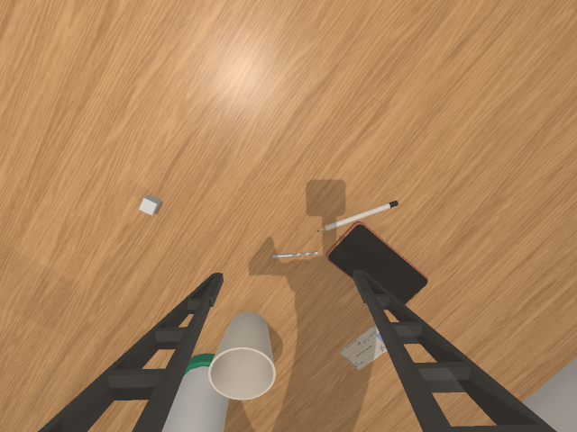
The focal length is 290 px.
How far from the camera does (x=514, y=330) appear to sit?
0.47 metres

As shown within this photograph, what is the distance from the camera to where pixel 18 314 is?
41.9cm

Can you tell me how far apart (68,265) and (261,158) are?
1.007ft

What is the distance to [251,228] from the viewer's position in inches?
15.54

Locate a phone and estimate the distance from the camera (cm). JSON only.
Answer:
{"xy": [376, 262], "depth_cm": 41.0}

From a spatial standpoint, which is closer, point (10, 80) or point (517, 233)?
point (10, 80)

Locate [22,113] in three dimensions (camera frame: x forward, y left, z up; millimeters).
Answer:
(339, 314, 121)

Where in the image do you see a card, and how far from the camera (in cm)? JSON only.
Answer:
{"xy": [364, 348], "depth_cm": 46.5}

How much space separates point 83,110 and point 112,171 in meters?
0.07

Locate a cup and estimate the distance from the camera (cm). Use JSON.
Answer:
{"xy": [243, 364], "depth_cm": 41.5}

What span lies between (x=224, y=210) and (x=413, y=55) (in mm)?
299

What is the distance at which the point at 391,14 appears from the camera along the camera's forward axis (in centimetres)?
32.5

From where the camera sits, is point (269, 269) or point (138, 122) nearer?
point (138, 122)

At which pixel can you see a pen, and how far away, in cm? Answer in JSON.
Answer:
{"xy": [360, 216], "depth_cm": 38.9}

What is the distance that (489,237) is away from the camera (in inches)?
16.34

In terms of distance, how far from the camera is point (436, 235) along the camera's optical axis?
410 millimetres

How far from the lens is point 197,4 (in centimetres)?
31.4

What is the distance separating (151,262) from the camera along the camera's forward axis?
40.4 cm

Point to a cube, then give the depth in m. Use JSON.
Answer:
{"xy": [150, 204], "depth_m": 0.361}

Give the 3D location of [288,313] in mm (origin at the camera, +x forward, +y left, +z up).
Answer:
(439, -1, -149)

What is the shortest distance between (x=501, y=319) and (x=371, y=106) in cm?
39.9
